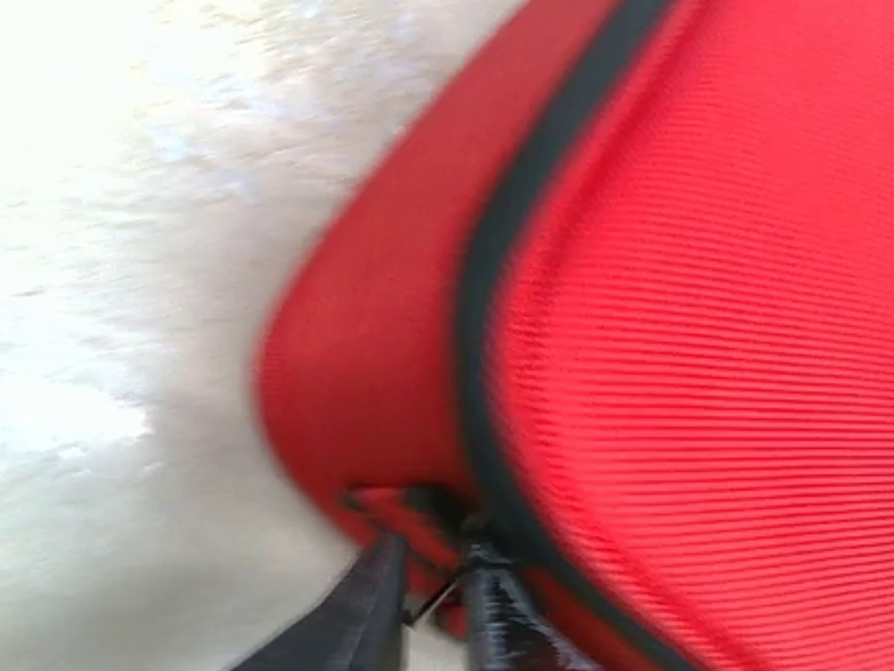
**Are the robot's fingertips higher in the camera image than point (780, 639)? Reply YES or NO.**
YES.

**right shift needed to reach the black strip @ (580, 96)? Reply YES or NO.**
YES

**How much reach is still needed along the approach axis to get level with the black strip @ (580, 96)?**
2.2 inches ahead.

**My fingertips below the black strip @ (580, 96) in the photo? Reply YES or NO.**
YES.

